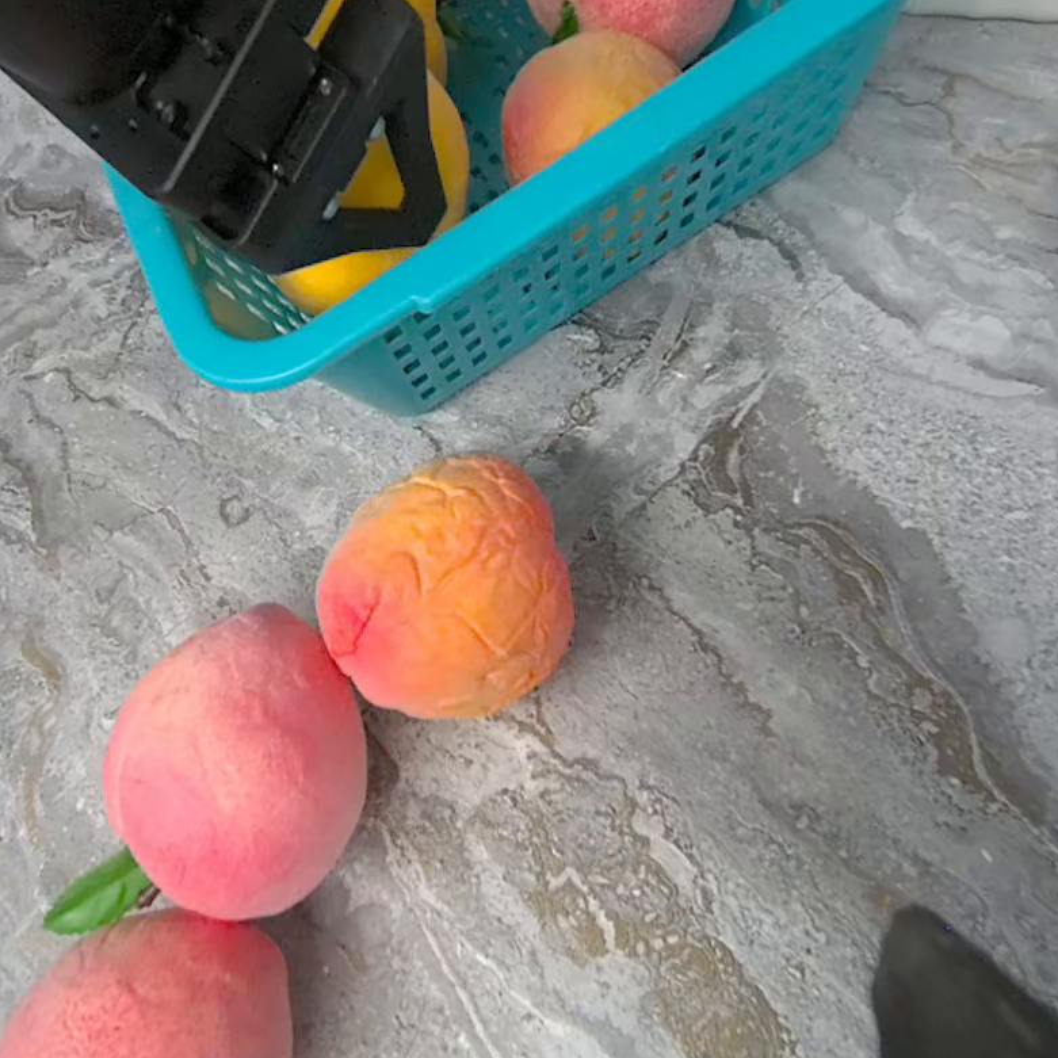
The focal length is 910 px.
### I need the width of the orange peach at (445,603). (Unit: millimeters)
67 mm

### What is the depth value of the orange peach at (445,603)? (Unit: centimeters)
24 cm

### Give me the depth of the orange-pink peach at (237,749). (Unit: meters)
0.23 m

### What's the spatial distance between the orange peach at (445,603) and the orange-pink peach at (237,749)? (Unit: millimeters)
63 mm

